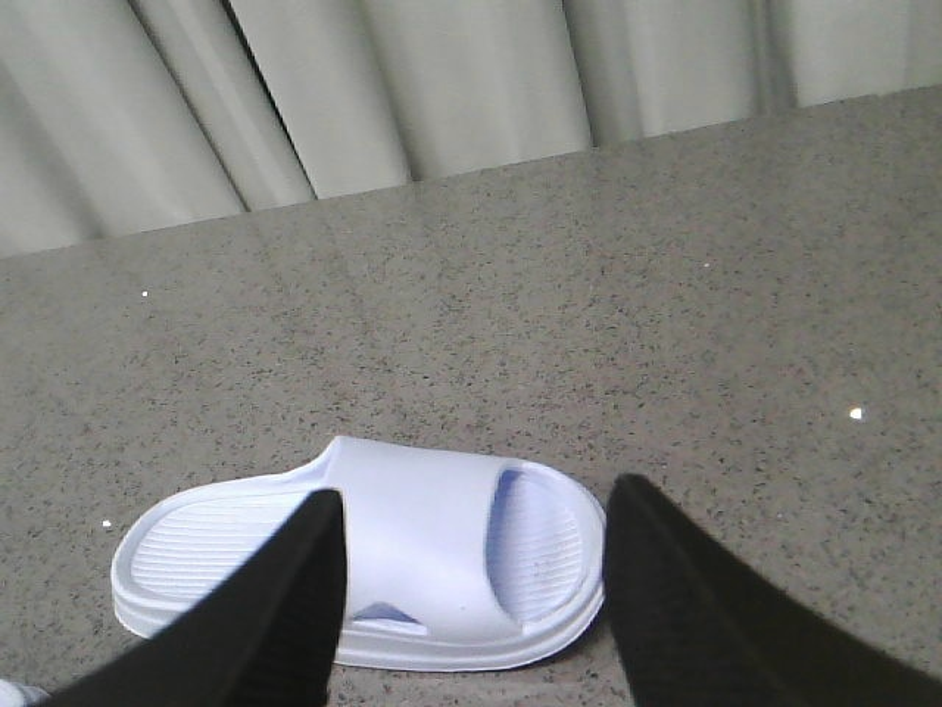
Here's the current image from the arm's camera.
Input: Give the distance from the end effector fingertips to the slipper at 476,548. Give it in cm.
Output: 18 cm
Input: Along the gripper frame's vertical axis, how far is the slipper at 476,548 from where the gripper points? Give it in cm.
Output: down: 11 cm
